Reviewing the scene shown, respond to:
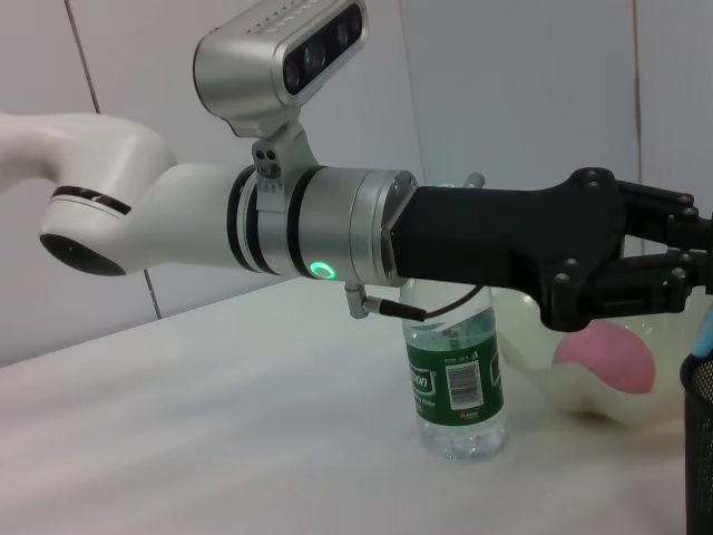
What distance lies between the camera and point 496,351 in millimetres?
437

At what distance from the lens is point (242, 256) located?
360 mm

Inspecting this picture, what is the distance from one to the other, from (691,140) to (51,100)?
62.9 centimetres

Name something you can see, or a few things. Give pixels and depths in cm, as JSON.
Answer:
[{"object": "pink peach", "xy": [604, 358], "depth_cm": 44.4}]

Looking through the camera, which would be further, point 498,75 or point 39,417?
point 498,75

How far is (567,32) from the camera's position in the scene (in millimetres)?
614

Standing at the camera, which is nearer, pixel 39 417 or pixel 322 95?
pixel 39 417

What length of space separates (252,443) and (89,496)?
0.384ft

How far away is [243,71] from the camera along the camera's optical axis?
0.281 metres

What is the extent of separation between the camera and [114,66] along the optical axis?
0.749 meters

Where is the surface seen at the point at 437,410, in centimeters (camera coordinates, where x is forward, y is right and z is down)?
(43.9, 4.8, 9.2)

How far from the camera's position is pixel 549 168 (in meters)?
0.697

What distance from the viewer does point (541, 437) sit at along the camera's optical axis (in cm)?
45.7

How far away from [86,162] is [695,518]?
366mm

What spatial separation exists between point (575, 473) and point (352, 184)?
0.754 ft

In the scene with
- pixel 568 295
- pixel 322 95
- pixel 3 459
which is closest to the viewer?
pixel 568 295

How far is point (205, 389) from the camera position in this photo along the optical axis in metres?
0.616

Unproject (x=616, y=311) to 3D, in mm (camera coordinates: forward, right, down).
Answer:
(289, 107, 18)
